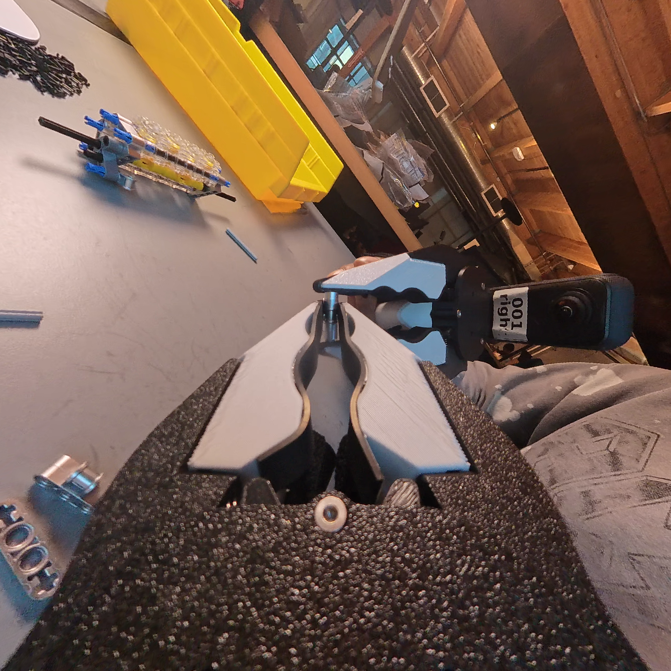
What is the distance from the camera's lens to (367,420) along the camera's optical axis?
75 mm

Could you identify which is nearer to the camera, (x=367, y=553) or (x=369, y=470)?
(x=367, y=553)

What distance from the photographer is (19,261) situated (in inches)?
4.94

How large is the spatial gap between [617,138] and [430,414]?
4429 mm

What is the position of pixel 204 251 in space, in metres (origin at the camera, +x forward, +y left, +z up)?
(0.235, 0.109, 0.070)

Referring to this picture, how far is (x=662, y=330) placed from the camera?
375.8 centimetres

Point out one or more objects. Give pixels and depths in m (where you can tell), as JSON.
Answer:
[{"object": "small grey pin", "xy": [331, 315], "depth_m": 0.138}, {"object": "grey table", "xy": [127, 290], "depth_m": 0.160}, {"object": "clear-and-blue built block", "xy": [152, 156]}]

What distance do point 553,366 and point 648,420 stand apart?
0.12 m

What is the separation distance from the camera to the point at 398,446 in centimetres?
6.8

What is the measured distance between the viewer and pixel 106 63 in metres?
0.28

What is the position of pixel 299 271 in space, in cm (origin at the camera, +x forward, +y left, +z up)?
(37.1, 4.7, 8.4)

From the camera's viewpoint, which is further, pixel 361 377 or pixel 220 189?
pixel 220 189

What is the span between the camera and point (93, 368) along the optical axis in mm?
126

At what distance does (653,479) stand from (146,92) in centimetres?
58.7

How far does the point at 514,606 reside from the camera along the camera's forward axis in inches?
1.65

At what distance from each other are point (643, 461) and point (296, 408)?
30.8 cm

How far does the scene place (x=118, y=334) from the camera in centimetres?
14.2

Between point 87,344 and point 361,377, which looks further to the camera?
point 87,344
